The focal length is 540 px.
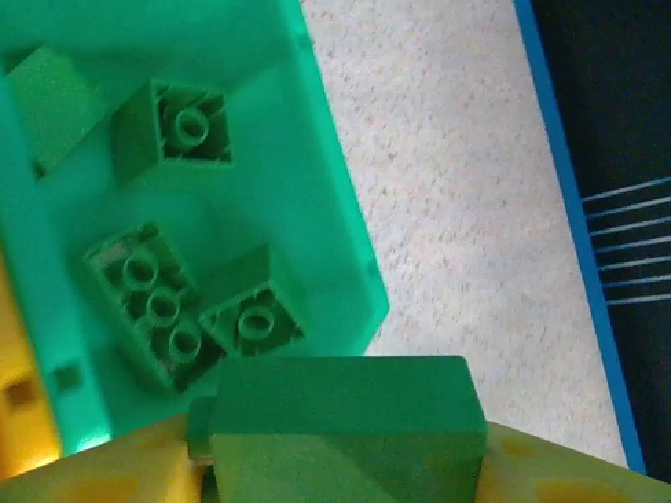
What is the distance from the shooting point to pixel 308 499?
0.079 m

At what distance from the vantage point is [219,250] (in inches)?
9.61

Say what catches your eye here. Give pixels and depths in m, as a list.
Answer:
- green bin [231, 35]: 0.211 m
- green brick [341, 447]: 0.074 m

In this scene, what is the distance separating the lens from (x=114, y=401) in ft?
0.655

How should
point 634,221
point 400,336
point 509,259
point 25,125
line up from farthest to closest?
point 634,221
point 509,259
point 400,336
point 25,125

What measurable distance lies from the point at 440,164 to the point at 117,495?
349mm

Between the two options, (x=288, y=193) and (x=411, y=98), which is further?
(x=411, y=98)

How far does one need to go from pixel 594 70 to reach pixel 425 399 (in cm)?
56.3

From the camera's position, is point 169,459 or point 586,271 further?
point 586,271

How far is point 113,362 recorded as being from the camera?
201 mm

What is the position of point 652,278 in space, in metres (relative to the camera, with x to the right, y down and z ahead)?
(0.313, 0.026, 0.529)

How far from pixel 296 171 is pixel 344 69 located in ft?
0.498

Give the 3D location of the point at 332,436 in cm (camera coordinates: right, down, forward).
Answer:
(0.0, 2.5, 7.4)

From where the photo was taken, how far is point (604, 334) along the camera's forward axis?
53.1 centimetres

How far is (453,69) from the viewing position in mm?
423

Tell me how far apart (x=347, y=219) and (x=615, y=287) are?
45.9 cm

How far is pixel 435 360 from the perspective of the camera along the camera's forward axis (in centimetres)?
8.5

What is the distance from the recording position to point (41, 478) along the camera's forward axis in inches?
2.69
